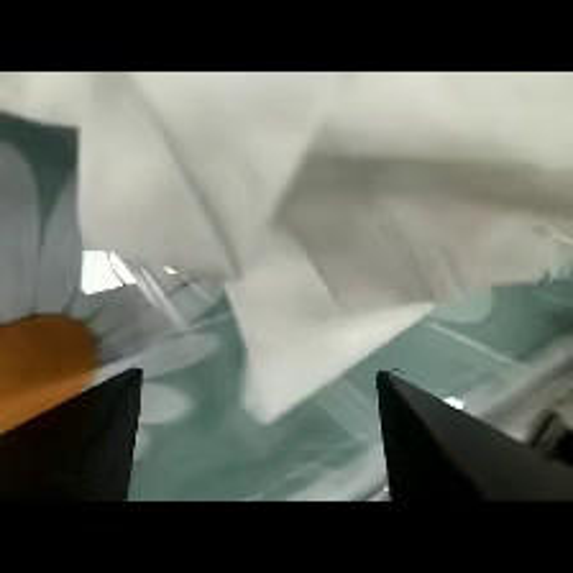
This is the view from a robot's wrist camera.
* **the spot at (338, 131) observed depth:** 18.6 centimeters.
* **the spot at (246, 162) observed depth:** 16.9 centimeters.
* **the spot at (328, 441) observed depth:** 29.3 centimeters.
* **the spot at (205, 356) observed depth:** 19.6 centimeters.
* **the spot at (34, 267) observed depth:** 14.2 centimeters.
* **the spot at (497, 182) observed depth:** 26.5 centimeters.
